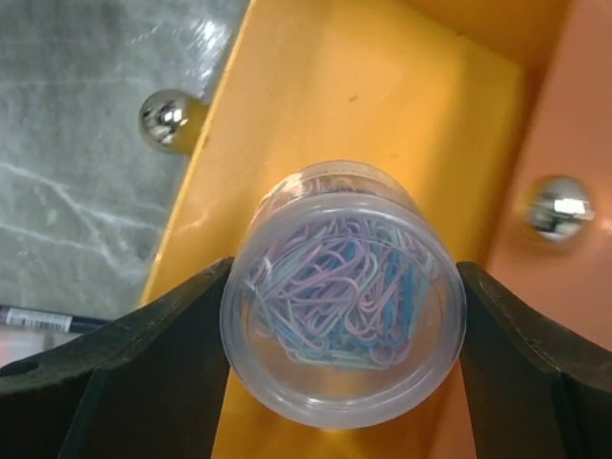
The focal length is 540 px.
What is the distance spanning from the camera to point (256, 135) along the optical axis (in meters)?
0.235

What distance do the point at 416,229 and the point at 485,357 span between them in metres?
0.034

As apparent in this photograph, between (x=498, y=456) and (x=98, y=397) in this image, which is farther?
(x=498, y=456)

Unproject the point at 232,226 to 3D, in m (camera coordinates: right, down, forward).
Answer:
(-0.031, -0.001, 0.233)

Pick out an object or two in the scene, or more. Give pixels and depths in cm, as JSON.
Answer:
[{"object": "shared orange drawer", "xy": [355, 139], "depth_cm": 24.9}]

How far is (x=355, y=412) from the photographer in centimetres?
13.3

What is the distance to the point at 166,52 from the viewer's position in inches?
12.72

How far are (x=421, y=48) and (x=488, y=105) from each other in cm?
4.6

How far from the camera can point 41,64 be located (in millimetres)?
306

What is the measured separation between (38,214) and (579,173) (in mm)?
274

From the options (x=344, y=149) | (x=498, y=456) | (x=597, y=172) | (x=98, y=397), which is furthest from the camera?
(x=344, y=149)

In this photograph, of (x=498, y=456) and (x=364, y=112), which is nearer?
(x=498, y=456)

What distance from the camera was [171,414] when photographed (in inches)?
4.01

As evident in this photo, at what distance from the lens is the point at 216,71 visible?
0.331 metres

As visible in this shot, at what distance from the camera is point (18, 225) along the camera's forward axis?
12.00 inches

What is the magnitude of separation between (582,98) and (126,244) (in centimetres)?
25.1

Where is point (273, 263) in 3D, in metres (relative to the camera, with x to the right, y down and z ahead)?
(-0.007, 0.008, 0.129)

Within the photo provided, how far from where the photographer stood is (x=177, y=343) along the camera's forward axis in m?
0.104
